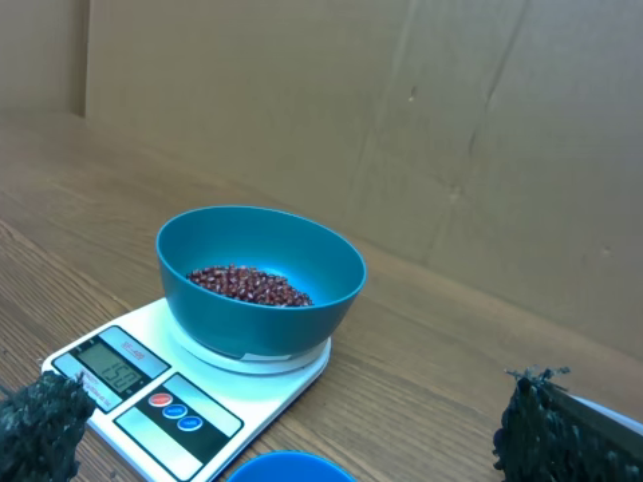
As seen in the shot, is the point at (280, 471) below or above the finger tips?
Below
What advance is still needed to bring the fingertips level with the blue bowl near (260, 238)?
12.5 inches
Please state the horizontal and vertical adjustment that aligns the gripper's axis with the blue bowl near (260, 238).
1.6 inches left, then 4.2 inches down
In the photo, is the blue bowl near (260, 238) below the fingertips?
No
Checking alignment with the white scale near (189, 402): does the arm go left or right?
Left
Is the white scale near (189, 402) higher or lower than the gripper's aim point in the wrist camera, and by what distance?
6.2 inches down
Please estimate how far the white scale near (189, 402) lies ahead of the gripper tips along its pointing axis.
6.1 inches
